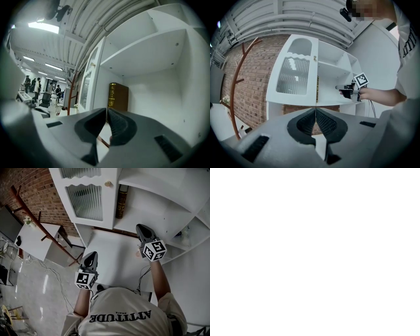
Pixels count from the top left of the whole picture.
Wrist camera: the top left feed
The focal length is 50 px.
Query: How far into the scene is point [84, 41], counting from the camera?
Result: about 1133 millimeters
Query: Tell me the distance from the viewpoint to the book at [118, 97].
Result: about 261 millimeters
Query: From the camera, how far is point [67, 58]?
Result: about 2034 millimeters
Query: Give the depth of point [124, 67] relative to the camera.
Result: about 248 millimeters
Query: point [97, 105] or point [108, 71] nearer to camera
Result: point [97, 105]
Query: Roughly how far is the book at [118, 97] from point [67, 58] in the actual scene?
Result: about 3062 millimeters
